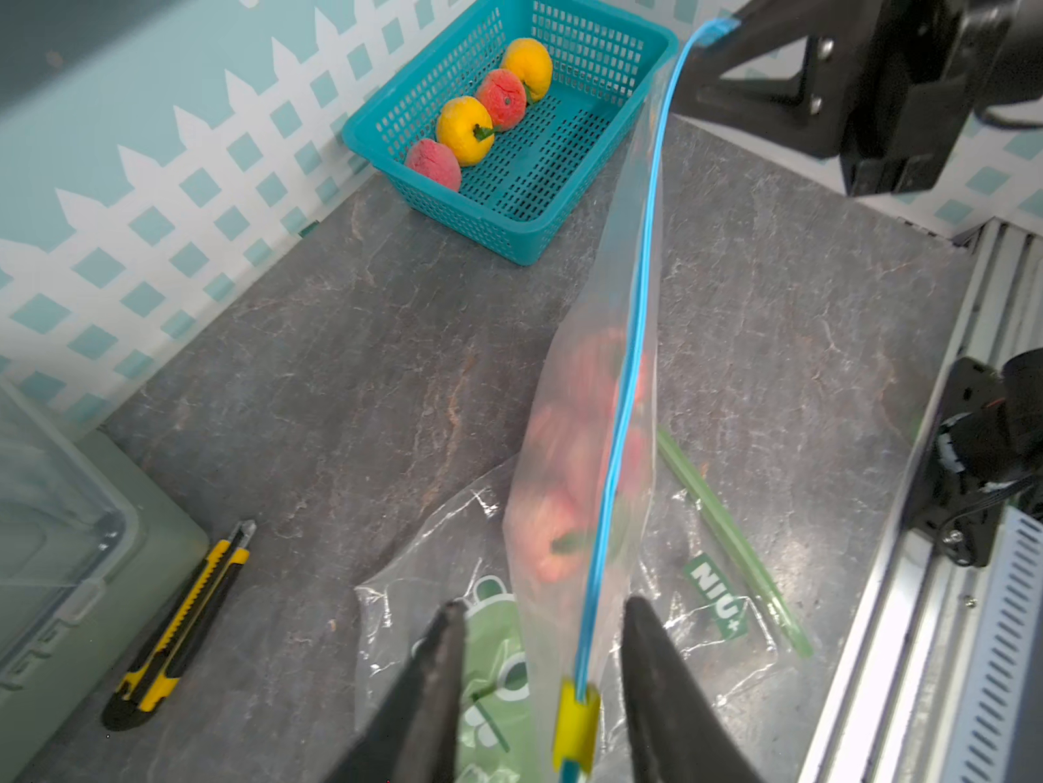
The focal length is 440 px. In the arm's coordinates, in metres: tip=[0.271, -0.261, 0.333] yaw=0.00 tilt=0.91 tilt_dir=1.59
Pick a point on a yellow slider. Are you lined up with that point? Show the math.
Yellow slider: at (576, 723)
Spot straight below the gripper: (554, 608)
Offset right in the image: about 0.007 m
Offset up in the image: about -0.016 m
Image right, in the arm's axes = (cos(yaw), sin(yaw)) = (cos(0.00), sin(0.00)) = (1.000, 0.000)
Image up, in the arm's axes = (-sin(yaw), cos(yaw)) = (0.000, 1.000)
Move = offset right * image right + offset up * image up = 0.007 * (1.000, 0.000) + (-0.016) * (0.000, 1.000) = (0.007, -0.016) m
Goal = tip + move = (0.271, -0.261) + (0.007, -0.016) = (0.278, -0.277) m
Length of the move = sqrt(0.007^2 + (-0.016)^2) = 0.017 m
Lined up (within 0.02 m)? 0.017 < 0.02, so yes
